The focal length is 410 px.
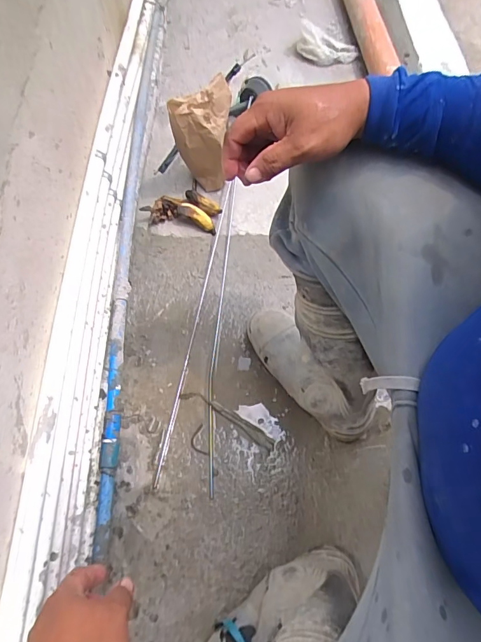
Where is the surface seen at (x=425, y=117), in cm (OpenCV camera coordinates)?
(16.5, -18.2, 35.9)

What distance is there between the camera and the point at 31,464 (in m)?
0.458

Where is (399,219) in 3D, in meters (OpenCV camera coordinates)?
(0.157, -0.102, 0.402)

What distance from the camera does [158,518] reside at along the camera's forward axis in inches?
27.00

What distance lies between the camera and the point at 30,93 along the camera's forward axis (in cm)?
45.6

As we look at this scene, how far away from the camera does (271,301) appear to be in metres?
0.862

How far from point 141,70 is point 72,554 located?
3.040ft

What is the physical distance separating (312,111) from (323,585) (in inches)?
21.12

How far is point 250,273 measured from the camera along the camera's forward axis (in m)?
0.889

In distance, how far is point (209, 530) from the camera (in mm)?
680

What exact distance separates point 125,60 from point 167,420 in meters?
0.710

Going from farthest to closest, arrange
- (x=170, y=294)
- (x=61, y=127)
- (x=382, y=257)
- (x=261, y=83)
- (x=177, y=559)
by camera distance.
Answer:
(x=261, y=83)
(x=170, y=294)
(x=177, y=559)
(x=61, y=127)
(x=382, y=257)

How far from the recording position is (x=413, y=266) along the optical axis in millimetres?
399

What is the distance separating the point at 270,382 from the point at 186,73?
882 mm

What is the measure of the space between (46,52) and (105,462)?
1.846 feet

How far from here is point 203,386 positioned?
2.537 feet

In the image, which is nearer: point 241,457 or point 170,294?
point 241,457

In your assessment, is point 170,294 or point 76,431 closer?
point 76,431

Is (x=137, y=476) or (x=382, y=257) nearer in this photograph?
(x=382, y=257)

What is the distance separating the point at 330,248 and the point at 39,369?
381 mm

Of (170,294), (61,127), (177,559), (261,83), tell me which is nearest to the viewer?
(61,127)

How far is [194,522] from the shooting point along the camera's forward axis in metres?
0.685

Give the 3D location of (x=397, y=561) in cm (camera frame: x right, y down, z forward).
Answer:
(11.8, 18.0, 31.5)
